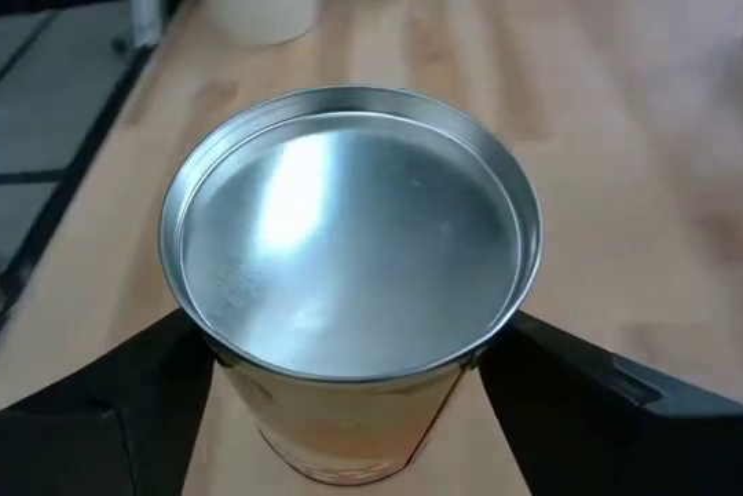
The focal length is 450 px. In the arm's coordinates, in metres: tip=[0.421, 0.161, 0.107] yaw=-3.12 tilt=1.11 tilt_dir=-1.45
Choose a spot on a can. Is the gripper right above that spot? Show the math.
Can: at (351, 222)
Going straight down, the gripper lands at: (356, 324)
Error right in the picture ~ 0.002 m
Error up in the picture ~ 0.013 m
Picture right, in the arm's axes = (cos(yaw), sin(yaw)) = (cos(-3.12), sin(-3.12)) = (-1.000, -0.022)
Picture up, in the arm's axes = (-sin(yaw), cos(yaw)) = (0.022, -1.000)
Move = error right * picture right + error up * picture up = 0.002 * (-1.000, -0.022) + 0.013 * (0.022, -1.000) = (-0.002, -0.013) m
Goal = tip + move = (0.421, 0.161) + (-0.002, -0.013) = (0.419, 0.148) m
Distance to move = sqrt((-0.002)**2 + (-0.013)**2) = 0.013 m
Lined up (within 0.02 m)? 0.013 < 0.02, so yes
